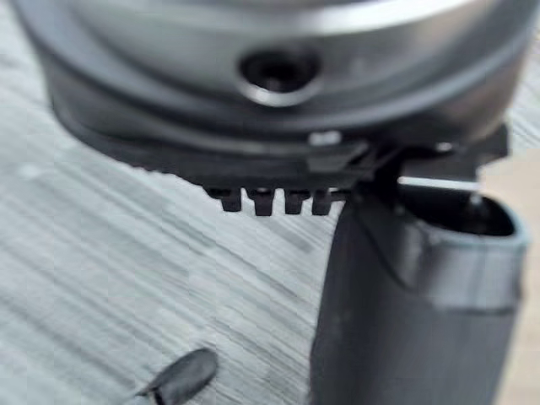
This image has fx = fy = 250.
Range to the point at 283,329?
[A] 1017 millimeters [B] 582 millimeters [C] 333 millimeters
B
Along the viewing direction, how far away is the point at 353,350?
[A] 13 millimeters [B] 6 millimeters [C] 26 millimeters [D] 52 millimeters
D
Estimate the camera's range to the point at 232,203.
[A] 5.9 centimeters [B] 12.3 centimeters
B
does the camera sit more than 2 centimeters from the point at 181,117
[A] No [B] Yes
B
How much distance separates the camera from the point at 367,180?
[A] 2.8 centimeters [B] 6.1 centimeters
B
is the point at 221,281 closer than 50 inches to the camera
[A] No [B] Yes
B
